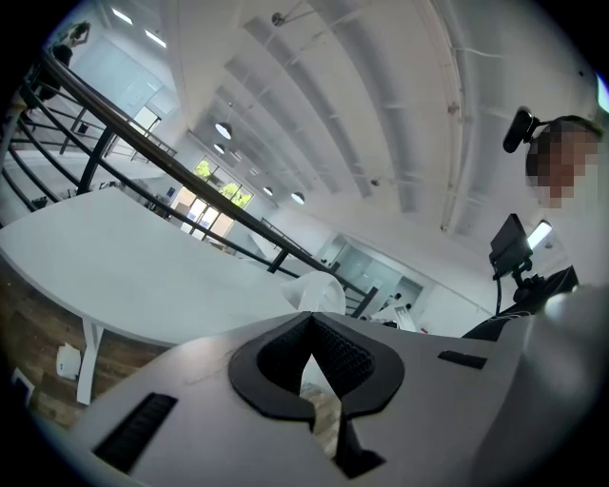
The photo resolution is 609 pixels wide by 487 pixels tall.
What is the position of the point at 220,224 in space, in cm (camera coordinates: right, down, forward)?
(-442.8, -99.2, 662.9)

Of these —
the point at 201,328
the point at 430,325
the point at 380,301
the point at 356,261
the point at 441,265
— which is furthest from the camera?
the point at 356,261

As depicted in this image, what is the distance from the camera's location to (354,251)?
6023mm

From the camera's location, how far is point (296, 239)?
619.3 centimetres

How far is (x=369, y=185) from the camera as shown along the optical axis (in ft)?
14.422

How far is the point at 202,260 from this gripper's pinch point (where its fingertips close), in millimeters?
662

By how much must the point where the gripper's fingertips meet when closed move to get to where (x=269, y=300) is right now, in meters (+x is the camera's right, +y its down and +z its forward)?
(-0.203, 0.241, 0.593)

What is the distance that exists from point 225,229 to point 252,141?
4399 millimetres

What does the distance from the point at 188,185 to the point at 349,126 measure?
3.736 metres

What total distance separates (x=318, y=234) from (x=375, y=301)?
136.68 inches

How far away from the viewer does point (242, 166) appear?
6120mm

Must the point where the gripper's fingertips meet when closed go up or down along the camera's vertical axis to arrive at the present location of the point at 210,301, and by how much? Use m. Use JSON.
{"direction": "down", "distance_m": 0.134}

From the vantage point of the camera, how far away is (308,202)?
21.697 ft

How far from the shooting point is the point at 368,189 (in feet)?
15.379

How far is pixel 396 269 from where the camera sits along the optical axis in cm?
490.2

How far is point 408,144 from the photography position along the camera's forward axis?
2.201 m

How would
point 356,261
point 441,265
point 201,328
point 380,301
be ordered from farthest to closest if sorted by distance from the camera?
point 356,261, point 380,301, point 441,265, point 201,328

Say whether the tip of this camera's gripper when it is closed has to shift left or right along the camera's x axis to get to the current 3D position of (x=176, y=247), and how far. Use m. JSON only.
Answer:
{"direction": "left", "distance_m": 0.548}

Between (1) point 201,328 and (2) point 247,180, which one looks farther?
(2) point 247,180

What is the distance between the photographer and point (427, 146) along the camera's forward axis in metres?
1.908

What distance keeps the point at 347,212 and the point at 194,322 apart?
548.8cm

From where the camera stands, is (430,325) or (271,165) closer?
(430,325)

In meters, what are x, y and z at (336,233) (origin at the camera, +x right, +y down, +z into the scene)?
(1.134, -0.388, 5.529)

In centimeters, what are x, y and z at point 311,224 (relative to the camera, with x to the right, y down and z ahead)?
(18.5, -79.7, 612.6)

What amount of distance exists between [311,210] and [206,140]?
5.891 m

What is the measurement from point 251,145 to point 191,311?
7.165m

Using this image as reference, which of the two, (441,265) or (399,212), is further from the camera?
(399,212)
